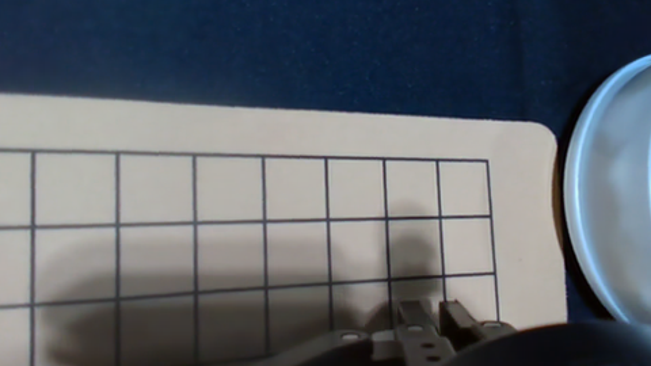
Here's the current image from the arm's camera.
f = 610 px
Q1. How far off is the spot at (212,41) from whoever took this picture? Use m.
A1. 0.210 meters

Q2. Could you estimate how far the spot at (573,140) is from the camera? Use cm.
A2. 25.2 centimeters

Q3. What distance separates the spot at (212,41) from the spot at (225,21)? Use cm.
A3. 0.9 centimeters

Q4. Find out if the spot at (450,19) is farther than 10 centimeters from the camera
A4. yep

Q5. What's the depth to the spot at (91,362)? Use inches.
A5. 7.3 inches

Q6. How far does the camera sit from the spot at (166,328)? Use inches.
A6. 7.7 inches

